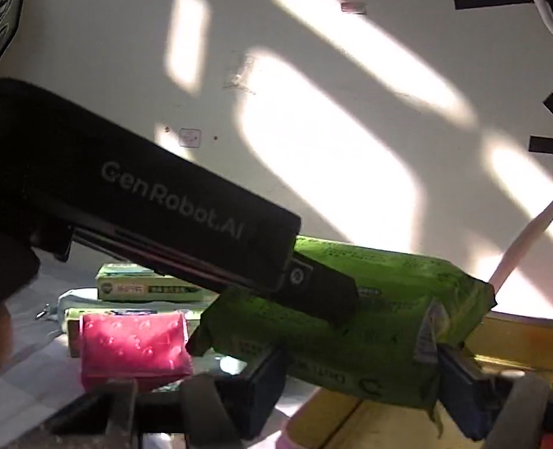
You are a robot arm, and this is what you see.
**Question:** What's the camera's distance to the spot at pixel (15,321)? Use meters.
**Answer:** It's 0.43 metres away.

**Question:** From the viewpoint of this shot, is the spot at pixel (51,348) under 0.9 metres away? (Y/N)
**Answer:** Y

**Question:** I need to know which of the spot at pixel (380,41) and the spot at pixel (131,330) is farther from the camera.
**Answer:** Farther: the spot at pixel (380,41)

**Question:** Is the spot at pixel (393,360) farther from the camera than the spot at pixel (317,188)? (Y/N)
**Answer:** N

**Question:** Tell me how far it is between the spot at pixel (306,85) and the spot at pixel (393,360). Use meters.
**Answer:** I'd say 0.42 metres.

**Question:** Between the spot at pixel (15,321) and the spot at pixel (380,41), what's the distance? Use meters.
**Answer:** It's about 0.52 metres.

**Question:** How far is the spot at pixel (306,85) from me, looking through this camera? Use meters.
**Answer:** The depth is 0.50 metres.

